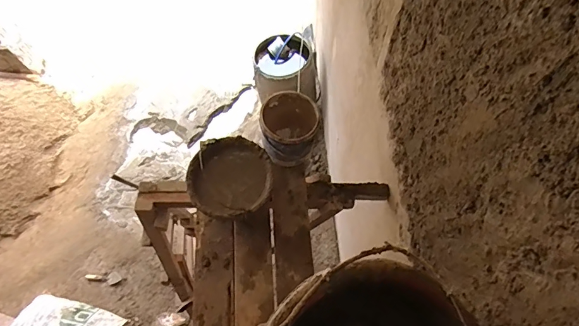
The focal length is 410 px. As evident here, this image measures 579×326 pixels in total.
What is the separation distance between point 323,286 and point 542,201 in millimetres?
387

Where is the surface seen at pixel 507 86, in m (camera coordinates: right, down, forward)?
(0.343, -0.120, 0.645)

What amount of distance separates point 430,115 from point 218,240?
2.379ft

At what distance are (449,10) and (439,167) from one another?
35.0cm

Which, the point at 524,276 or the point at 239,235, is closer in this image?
the point at 524,276

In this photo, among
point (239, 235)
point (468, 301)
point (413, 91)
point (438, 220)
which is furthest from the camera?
point (239, 235)

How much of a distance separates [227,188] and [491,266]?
72.5 cm

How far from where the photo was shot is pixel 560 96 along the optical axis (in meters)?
0.526

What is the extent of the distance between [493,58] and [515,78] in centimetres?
7.0

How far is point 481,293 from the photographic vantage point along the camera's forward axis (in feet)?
2.551

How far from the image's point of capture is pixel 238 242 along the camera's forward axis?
1285 mm

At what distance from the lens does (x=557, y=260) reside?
0.546m

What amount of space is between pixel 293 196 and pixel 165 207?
17.63 inches

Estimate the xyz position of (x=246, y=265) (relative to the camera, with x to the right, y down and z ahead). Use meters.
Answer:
(-0.132, 0.316, 1.265)

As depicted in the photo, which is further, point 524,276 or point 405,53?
point 405,53

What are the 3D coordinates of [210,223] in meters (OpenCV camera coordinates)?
(-0.253, 0.194, 1.318)

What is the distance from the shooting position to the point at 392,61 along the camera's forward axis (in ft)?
4.243

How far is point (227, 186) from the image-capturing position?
3.953 feet

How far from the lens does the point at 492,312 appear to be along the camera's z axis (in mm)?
733

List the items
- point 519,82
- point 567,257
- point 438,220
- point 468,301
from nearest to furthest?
point 567,257, point 519,82, point 468,301, point 438,220

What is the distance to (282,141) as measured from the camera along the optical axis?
1227 mm

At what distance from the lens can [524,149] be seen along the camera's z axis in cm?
60.8

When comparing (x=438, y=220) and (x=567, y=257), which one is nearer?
(x=567, y=257)
